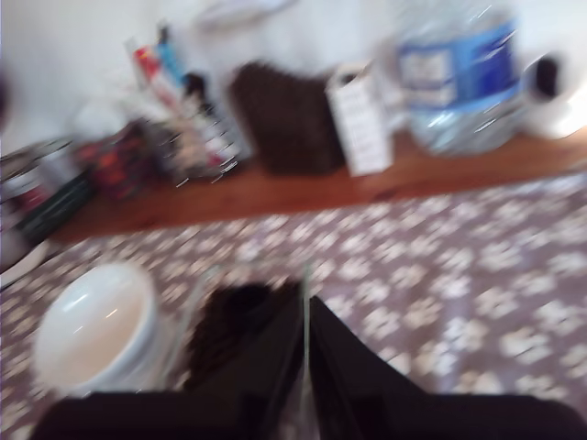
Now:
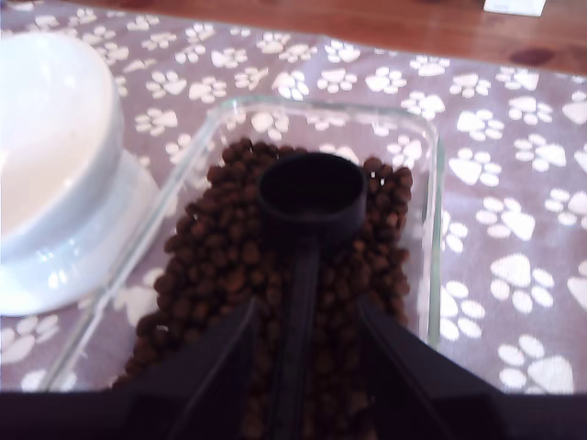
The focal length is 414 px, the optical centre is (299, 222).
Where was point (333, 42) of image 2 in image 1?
[270, 217]
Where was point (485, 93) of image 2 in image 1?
[359, 224]
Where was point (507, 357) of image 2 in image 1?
hidden
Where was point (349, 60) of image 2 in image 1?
[281, 225]
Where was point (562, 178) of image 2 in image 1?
[400, 262]
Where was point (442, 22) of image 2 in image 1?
[335, 186]
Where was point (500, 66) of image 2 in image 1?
[368, 205]
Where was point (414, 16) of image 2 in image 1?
[318, 187]
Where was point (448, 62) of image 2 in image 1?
[339, 211]
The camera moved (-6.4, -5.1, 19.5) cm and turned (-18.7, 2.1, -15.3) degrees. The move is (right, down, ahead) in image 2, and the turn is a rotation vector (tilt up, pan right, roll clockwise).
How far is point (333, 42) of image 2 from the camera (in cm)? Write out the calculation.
In image 1: (270, 217)
Lens distortion: small
With the camera's turn undone = (270, 217) rotated by (18.7, -2.1, 15.3) degrees = (274, 67)
Parallax in x = 274 − 333 = -59 px
Pixels from centre = 274 − 299 = -25 px
Depth = (focal length × move right − pixels from centre × move ahead) / parallax = (414 × (-6.4) − (-25) × 19.5) / (-59) = (-2649.6 − (-487.5)) / (-59) = -2162.1 / (-59) = 36.6 cm
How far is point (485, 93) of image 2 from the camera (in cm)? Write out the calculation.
In image 1: (359, 224)
Lens distortion: small
With the camera's turn undone = (359, 224) rotated by (18.7, -2.1, 15.3) degrees = (362, 101)
Parallax in x = 362 − 485 = -123 px
Pixels from centre = 362 − 299 = 63 px
Depth = (focal length × move right − pixels from centre × move ahead) / parallax = (414 × (-6.4) − 63 × 19.5) / (-123) = (-2649.6 − 1228.5) / (-123) = -3878.1 / (-123) = 31.5 cm
